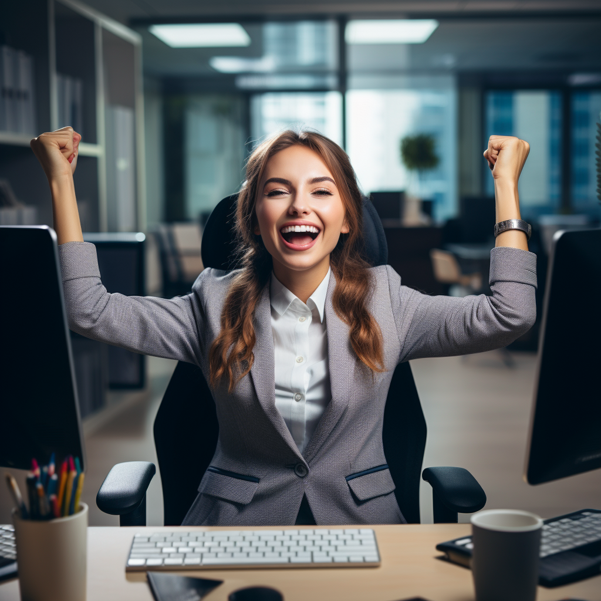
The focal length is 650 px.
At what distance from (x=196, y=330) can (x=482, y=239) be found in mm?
5535

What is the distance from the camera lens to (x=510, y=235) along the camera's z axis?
117cm

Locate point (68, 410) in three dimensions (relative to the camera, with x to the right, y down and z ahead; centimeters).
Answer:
(-29, 14, 82)

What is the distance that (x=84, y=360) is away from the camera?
347 cm

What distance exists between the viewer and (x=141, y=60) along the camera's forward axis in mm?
6227

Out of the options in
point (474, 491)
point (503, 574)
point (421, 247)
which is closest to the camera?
point (503, 574)

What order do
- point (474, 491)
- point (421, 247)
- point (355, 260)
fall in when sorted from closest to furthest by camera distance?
1. point (474, 491)
2. point (355, 260)
3. point (421, 247)

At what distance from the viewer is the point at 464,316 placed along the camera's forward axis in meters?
1.22

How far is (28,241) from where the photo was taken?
78 centimetres

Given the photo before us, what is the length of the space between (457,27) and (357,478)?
6.07 metres

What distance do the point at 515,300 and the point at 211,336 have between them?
584mm

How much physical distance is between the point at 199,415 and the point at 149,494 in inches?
56.6

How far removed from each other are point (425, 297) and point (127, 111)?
154 inches

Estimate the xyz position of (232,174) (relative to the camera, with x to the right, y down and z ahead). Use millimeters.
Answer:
(-693, -1282, 6555)

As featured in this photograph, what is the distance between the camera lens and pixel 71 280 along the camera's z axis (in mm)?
1171

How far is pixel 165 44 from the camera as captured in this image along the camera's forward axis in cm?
636

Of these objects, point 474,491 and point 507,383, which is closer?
point 474,491

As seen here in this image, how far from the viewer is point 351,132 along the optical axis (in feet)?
20.9

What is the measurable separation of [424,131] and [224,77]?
2.58m

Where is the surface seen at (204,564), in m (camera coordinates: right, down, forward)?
(-0.13, 0.35, 0.85)

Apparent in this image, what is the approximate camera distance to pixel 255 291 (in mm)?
1352

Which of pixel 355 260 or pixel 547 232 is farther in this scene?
pixel 547 232

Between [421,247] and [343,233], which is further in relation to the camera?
[421,247]
